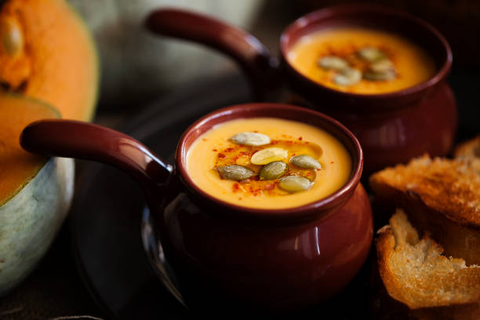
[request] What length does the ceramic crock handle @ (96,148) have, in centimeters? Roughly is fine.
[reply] 8
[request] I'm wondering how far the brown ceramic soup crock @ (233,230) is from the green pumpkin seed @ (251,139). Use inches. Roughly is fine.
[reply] 2
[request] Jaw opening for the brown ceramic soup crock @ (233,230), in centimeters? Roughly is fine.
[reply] 11
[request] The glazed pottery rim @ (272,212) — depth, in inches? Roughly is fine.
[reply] 15
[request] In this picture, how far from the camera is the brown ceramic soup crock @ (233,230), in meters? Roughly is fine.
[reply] 0.40
